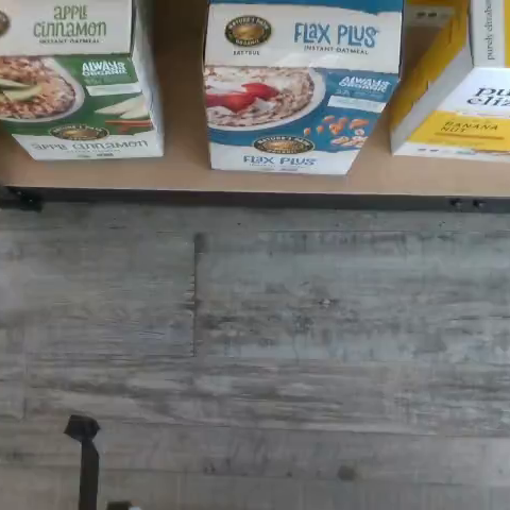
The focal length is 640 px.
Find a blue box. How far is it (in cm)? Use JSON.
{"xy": [301, 86], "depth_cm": 42.8}
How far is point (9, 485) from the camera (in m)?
0.672
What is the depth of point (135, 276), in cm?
68.3
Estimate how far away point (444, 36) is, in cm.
45.5
